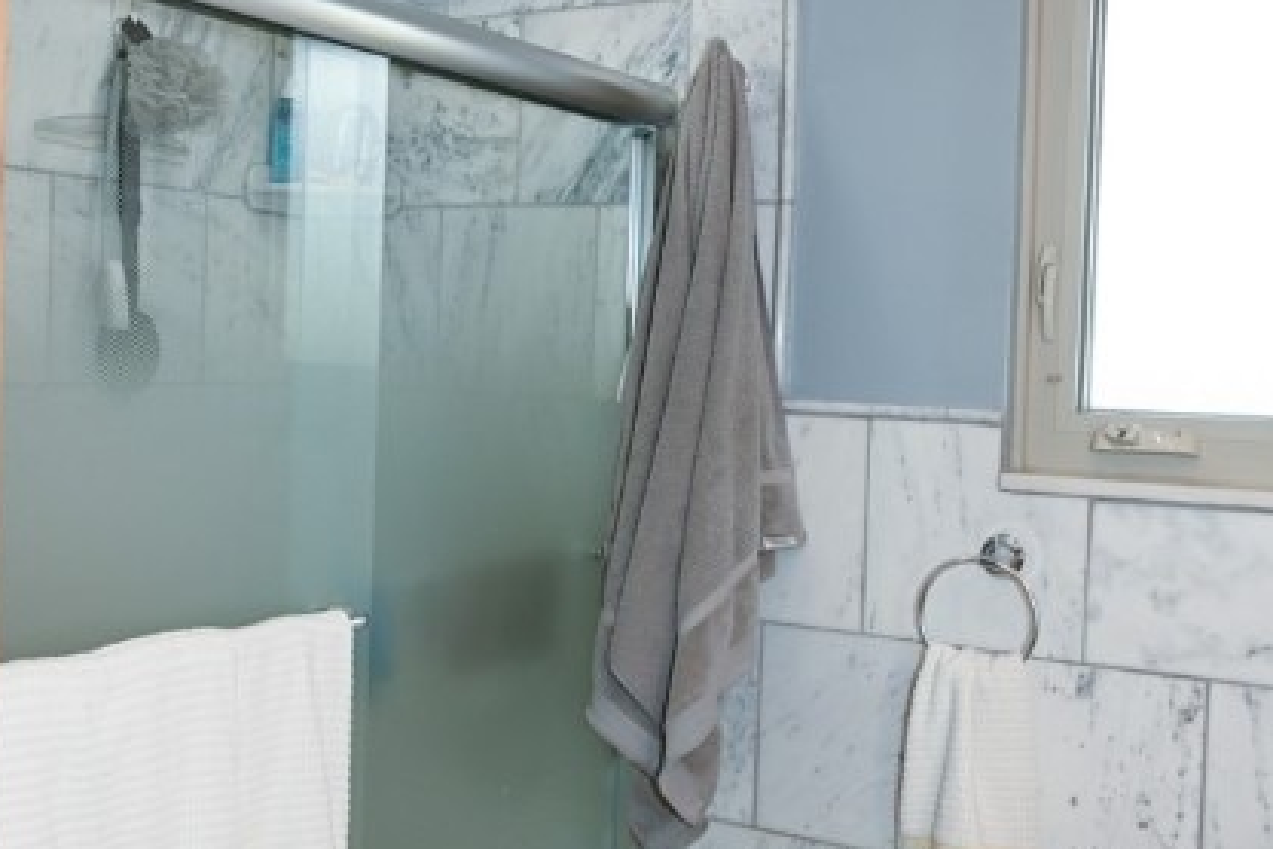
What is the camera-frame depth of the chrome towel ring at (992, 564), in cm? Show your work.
Opposite edges: (1020, 545), (1020, 657)
True size parallel to the image plane ≈ 15.2 cm
Size in the image = 657 − 545 = 112 px
Focal length ≈ 1580 px
Distance = focal length × true size ÷ size in the image = 1580 × 15.2 ÷ 112 = 214.4 cm
